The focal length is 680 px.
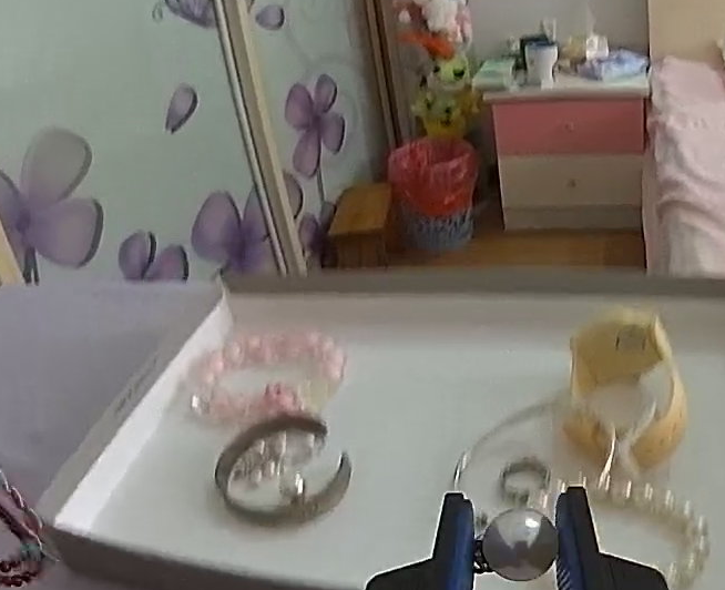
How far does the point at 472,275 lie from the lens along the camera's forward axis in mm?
381

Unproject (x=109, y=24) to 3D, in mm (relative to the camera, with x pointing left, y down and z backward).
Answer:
(484, -488, -1130)

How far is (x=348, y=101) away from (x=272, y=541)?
6.252 feet

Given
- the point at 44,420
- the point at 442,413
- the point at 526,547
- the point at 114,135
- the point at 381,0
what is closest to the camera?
the point at 526,547

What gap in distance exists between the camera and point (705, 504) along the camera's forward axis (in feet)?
0.79

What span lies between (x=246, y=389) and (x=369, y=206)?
156.3cm

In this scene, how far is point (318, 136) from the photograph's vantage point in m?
1.88

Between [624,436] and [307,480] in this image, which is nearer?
[624,436]

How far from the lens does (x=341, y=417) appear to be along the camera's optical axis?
1.126 ft

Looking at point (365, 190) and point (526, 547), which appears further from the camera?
point (365, 190)

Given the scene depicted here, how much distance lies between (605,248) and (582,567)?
1.90 meters

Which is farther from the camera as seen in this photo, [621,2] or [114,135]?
[621,2]

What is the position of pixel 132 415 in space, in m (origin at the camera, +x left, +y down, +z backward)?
(0.126, 0.062, -0.352)

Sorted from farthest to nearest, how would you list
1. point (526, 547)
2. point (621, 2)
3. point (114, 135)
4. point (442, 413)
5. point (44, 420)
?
point (621, 2), point (114, 135), point (44, 420), point (442, 413), point (526, 547)

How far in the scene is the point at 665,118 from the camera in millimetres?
1510

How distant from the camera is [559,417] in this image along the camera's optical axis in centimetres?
30.6

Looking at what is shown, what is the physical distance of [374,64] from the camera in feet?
7.24

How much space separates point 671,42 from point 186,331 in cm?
193.1

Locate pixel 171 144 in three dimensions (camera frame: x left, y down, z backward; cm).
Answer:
(39.6, -30.2, -133.2)

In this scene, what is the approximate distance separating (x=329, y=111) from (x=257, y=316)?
5.262 ft

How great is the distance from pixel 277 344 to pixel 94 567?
171mm

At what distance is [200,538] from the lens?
0.29 meters

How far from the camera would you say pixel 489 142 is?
2.09 metres
